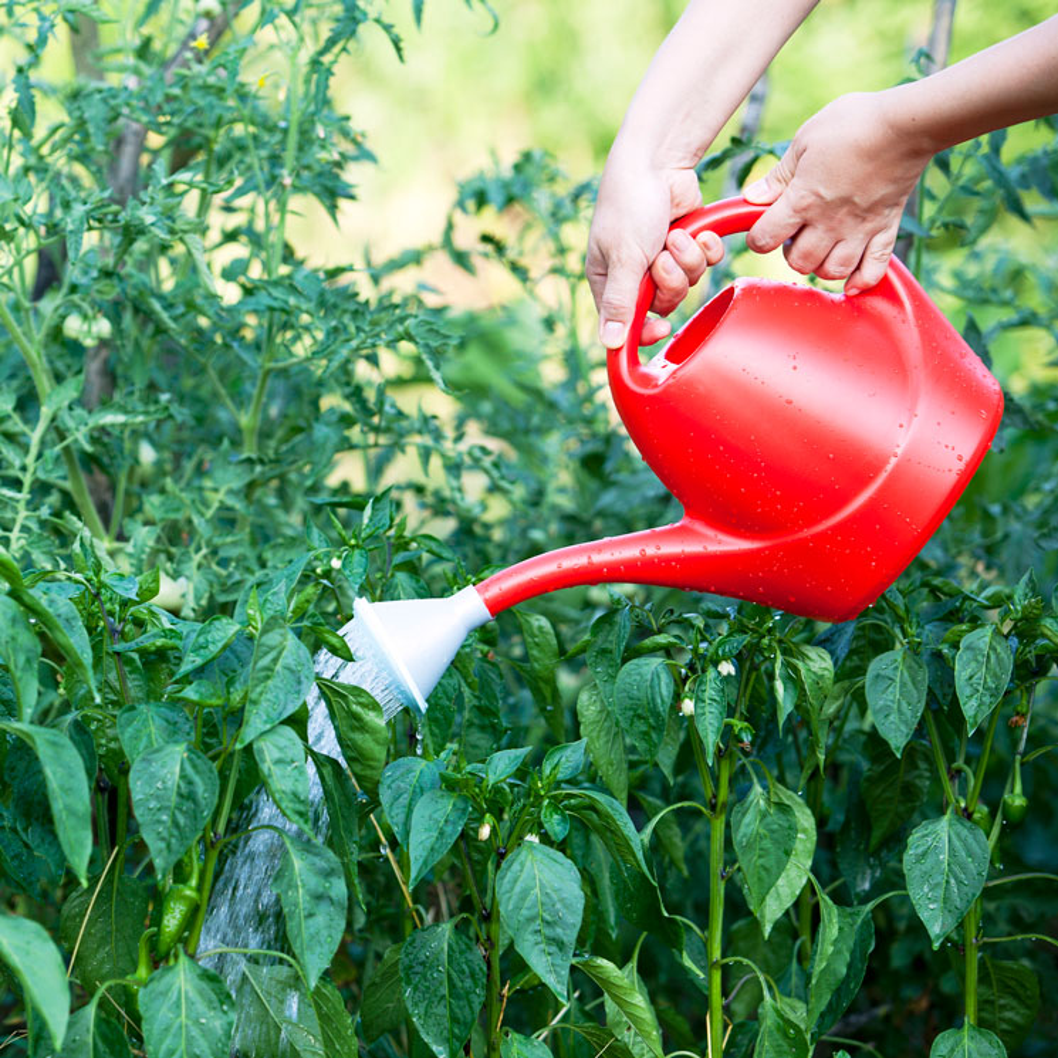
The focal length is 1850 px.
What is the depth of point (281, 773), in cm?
95.2
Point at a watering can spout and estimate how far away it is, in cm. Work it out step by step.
Position in the image: (450, 618)
Opposite edges: (354, 655), (743, 541)
Size in pixels = √((743 − 354)² + (655 − 541)²) = 405 px
Real size ≈ 24.3 cm
Distance from the camera = focal length × real size ÷ size in pixels = 1850 × 24.3 ÷ 405 = 111.0 cm
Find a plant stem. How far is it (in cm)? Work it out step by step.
Position in the image: (213, 854)
Opposite edges: (189, 955), (237, 750)
Size in pixels = √((237 − 189)² + (955 − 750)²) = 211 px
Real size ≈ 11.4 cm
Distance from the camera = focal length × real size ÷ size in pixels = 1850 × 11.4 ÷ 211 = 100.0 cm
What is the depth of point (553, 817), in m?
1.029
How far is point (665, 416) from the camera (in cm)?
111.5
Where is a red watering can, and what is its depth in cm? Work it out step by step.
Position in the image: (766, 455)
Opposite edges: (391, 653), (964, 347)
Size in pixels = √((964 − 391)² + (653 − 347)²) = 650 px
Real size ≈ 38.9 cm
Distance from the camera = focal length × real size ÷ size in pixels = 1850 × 38.9 ÷ 650 = 110.7 cm
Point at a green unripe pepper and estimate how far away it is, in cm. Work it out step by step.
Position in the image: (179, 905)
Opposite edges: (161, 957), (196, 842)
Size in pixels = √((196 − 161)² + (957 − 842)²) = 120 px
Real size ≈ 6.4 cm
Distance from the camera = focal length × real size ÷ size in pixels = 1850 × 6.4 ÷ 120 = 98.7 cm
